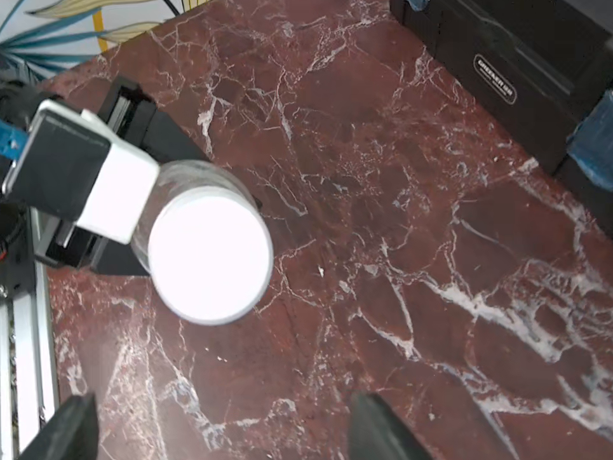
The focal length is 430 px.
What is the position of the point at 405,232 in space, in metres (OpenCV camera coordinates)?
(0.096, -0.001, 0.475)

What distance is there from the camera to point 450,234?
470 mm

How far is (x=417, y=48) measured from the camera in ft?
1.879

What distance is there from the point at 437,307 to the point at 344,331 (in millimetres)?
87

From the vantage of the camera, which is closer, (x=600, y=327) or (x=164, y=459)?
(x=164, y=459)

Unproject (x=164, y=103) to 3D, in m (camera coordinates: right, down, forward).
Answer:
(-0.205, -0.170, 0.576)

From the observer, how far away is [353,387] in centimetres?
41.9

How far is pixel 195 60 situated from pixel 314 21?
18.3cm

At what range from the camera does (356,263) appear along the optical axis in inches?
18.29

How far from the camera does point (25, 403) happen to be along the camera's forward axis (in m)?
0.424

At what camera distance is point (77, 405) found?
0.281ft

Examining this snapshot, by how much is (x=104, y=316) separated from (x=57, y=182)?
375mm

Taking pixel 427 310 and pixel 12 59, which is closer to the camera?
pixel 427 310

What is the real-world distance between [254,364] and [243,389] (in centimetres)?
2.3

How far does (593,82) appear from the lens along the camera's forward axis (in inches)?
14.41

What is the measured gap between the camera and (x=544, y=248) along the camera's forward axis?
45.9 centimetres

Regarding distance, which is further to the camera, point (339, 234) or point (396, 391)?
point (339, 234)

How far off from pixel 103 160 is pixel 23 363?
422 millimetres

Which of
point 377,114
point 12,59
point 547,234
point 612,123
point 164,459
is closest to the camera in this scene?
point 612,123

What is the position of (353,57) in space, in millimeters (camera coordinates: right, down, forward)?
(60, -218, 578)

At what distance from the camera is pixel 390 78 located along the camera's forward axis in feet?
1.828

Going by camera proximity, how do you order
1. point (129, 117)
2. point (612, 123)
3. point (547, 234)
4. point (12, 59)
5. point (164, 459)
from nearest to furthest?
point (129, 117) → point (612, 123) → point (164, 459) → point (547, 234) → point (12, 59)

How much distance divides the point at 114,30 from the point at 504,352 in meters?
0.704
